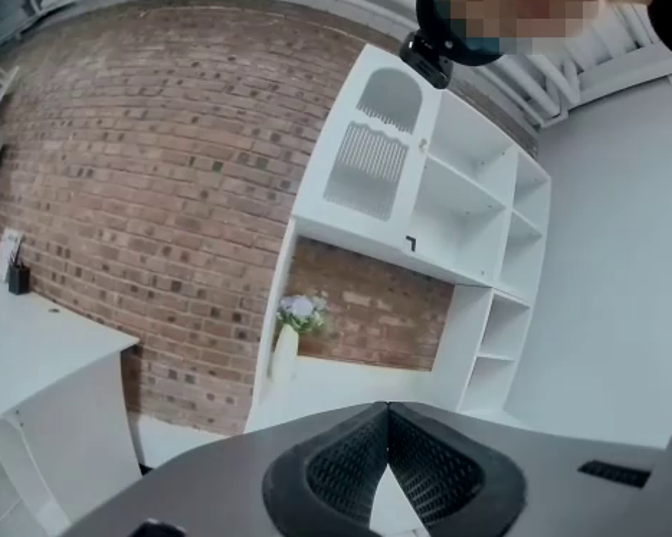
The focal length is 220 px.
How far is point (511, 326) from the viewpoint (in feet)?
2.445

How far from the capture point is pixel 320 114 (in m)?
0.862

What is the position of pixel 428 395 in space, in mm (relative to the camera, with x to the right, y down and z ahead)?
(394, 568, 805)

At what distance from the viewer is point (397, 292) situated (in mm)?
906

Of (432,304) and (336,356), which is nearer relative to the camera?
(336,356)

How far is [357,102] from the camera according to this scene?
0.555 metres

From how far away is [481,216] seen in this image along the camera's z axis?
783 millimetres

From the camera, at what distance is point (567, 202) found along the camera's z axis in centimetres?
82.8

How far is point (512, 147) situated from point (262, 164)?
103.1cm

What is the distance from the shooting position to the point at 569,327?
0.680 metres

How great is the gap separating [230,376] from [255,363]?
11.9 centimetres

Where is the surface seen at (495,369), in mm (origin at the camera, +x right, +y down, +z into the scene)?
(721, 461, 752)

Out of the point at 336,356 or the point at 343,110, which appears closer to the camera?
the point at 343,110

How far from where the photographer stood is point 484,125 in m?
0.672

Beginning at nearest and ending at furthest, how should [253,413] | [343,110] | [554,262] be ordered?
[253,413]
[343,110]
[554,262]

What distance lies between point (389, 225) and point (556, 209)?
126.6cm

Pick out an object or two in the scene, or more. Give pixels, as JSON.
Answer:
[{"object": "brick wall", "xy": [140, 172]}]

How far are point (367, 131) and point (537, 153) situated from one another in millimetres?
1551
